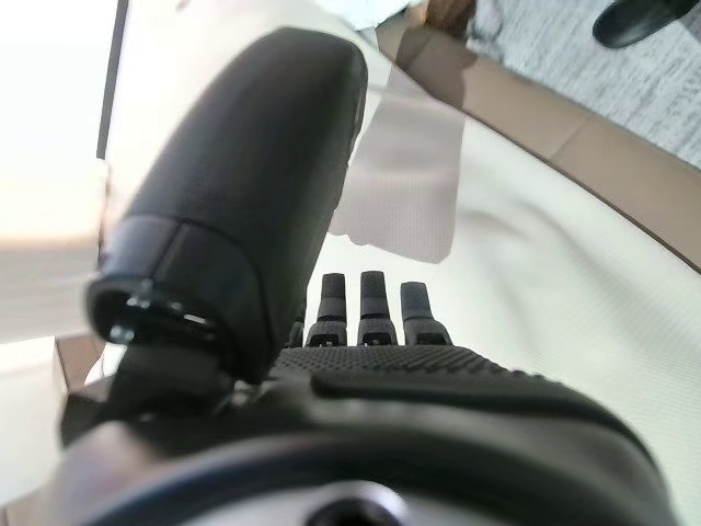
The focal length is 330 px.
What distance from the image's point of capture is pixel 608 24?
49.0cm

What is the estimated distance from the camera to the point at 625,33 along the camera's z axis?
18.71 inches
